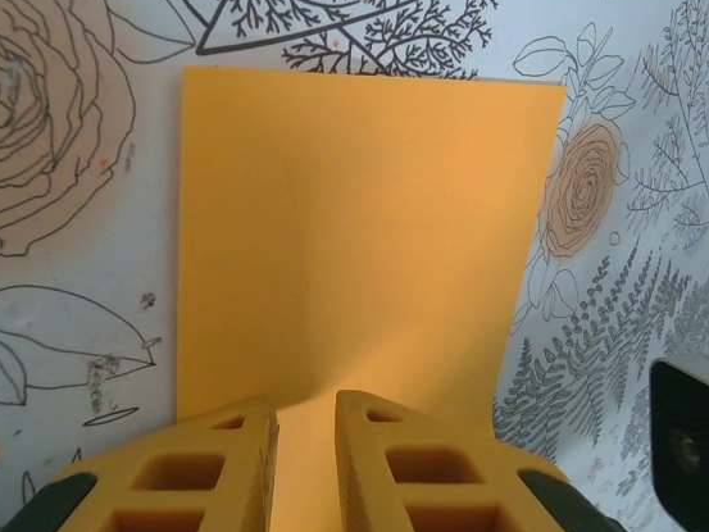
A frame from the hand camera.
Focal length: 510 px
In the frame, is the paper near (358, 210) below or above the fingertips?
In the frame, the paper near (358, 210) is above the fingertips.

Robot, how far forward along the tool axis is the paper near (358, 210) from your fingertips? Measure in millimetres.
About 13 millimetres along the axis.

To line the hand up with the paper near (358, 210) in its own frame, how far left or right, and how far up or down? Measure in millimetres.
It's 9 millimetres to the right and 36 millimetres up.

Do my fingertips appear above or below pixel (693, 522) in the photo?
The fingertips appear above pixel (693, 522) in the photo.

